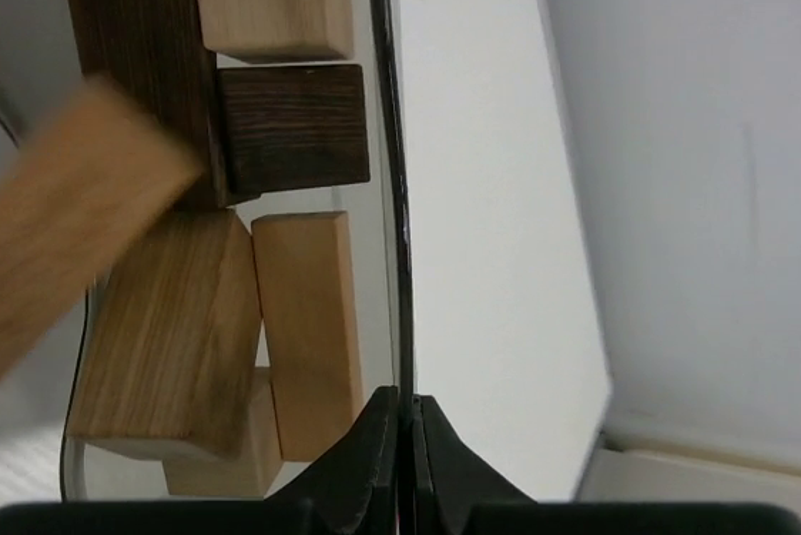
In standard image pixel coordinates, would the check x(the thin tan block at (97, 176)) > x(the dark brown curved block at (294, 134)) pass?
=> no
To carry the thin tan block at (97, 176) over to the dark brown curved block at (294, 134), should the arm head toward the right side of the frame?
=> yes
